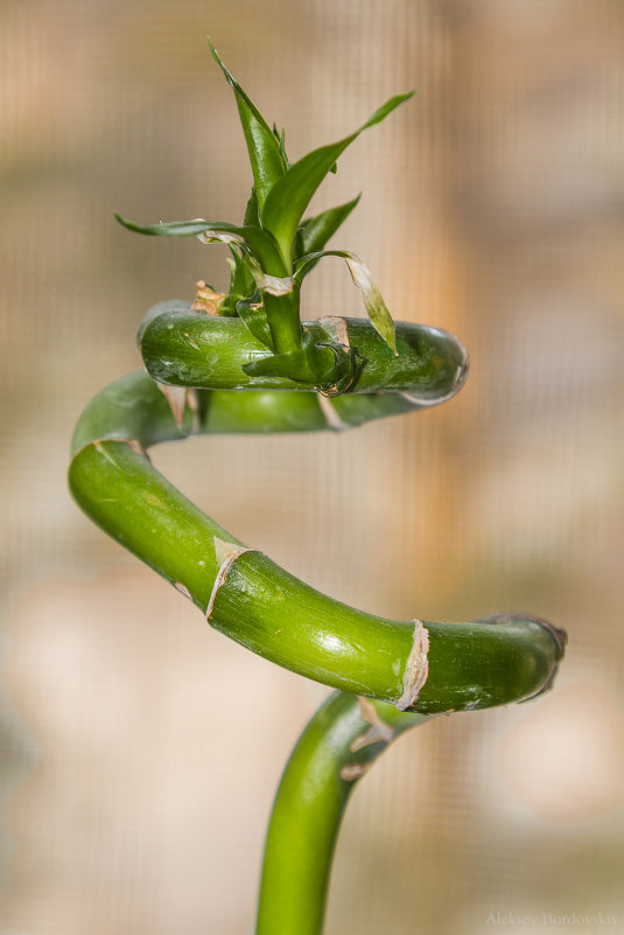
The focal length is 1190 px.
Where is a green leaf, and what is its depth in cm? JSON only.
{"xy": [307, 182], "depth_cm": 14.0}
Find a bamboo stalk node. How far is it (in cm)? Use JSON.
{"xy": [415, 667], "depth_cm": 15.1}
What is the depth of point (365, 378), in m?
0.154
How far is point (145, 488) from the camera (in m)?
0.161
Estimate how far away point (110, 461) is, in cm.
16.5
